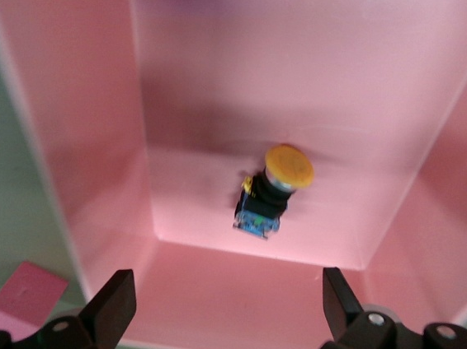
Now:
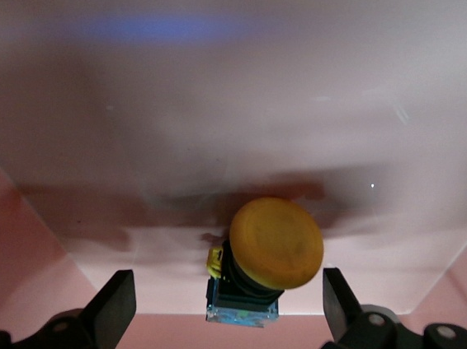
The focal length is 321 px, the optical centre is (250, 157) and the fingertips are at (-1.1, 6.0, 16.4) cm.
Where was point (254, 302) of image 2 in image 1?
[268, 208]
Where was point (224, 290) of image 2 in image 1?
[251, 199]
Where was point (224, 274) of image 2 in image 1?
[253, 190]
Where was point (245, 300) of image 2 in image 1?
[263, 205]
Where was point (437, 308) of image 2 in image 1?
[386, 263]
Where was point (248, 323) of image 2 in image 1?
[258, 232]
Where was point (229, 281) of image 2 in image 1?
[255, 194]
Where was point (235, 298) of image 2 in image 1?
[257, 203]
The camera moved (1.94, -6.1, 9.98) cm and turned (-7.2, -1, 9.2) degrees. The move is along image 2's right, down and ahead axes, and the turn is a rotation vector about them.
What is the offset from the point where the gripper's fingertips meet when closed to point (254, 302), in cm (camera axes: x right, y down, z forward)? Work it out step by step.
Same point in image 1: (268, 208)
Lens distortion: small
Corrected for the turn = (268, 208) rotated by (7.2, 1, -9.2) degrees = (278, 164)
Parallax in y = 164 - 302 = -138 px
Pixels from centre = 164 - 157 = 7 px
Depth = (focal length · move down - pixels from centre · move ahead) / parallax = (321 · (-6.1) - 7 · 9.98) / (-138) = (-1958.1 - 69.86) / (-138) = -2027.96 / (-138) = 14.7 cm
Right of the camera = (x - centre x) · depth / focal length = (254 - 250) · 14.7 / 321 = 0.2 cm
Down from the camera = (y - centre y) · depth / focal length = (302 - 157) · 14.7 / 321 = 6.6 cm
Offset = (right, down, depth) - fingertips = (0.2, 6.6, 14.7) - (-1.1, 6.0, 16.4) = (1.3, 0.6, -1.7) cm
Would closing now pinch that exact spot? yes
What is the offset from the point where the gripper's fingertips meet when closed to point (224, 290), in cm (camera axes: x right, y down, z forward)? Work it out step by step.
Same point in image 1: (251, 199)
Lens distortion: small
Corrected for the turn = (251, 199) rotated by (7.2, 1, -9.2) degrees = (260, 157)
Parallax in y = 157 - 290 = -133 px
Pixels from centre = 157 - 157 = 0 px
Depth = (focal length · move down - pixels from centre · move ahead) / parallax = (321 · (-6.1) - 0 · 9.98) / (-133) = (-1958.1 - 0) / (-133) = -1958.1 / (-133) = 14.7 cm
Right of the camera = (x - centre x) · depth / focal length = (224 - 250) · 14.7 / 321 = -1.2 cm
Down from the camera = (y - centre y) · depth / focal length = (290 - 157) · 14.7 / 321 = 6.1 cm
Offset = (right, down, depth) - fingertips = (-1.2, 6.1, 14.7) - (-1.1, 6.0, 16.4) = (-0.1, 0.1, -1.7) cm
Would closing now pinch that exact spot? yes
